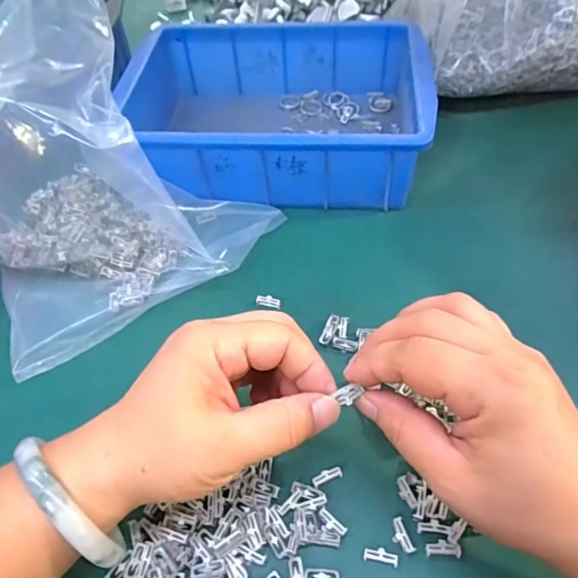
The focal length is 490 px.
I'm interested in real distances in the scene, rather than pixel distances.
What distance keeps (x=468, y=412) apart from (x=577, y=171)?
0.32 metres

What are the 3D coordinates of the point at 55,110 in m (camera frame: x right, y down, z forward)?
(-0.138, -0.105, 0.289)

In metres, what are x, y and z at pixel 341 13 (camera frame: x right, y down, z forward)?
(0.058, -0.301, 0.534)

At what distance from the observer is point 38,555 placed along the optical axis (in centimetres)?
19.6

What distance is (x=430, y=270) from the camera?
0.35m

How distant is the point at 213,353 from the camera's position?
207 millimetres

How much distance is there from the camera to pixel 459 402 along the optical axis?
0.18m

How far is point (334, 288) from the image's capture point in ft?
1.16

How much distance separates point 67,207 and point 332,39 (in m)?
0.27

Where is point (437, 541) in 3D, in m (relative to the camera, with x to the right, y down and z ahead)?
(0.073, 0.125, 0.241)

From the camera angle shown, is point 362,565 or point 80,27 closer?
point 362,565

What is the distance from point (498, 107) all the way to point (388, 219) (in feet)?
0.65

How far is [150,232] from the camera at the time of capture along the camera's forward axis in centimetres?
37.5

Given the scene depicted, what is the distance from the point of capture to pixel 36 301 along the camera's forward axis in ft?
1.13

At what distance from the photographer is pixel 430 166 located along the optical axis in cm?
41.5

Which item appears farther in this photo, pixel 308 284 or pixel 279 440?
pixel 308 284

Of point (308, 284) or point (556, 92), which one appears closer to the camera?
point (308, 284)

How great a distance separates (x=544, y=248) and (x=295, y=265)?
18.3 cm

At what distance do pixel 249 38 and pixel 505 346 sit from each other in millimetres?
379

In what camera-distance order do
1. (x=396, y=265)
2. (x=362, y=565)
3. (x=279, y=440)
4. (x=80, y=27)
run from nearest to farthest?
(x=279, y=440), (x=362, y=565), (x=80, y=27), (x=396, y=265)

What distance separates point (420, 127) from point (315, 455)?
0.23 metres

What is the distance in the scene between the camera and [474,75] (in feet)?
1.41

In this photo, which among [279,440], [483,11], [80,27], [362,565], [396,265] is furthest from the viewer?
[483,11]
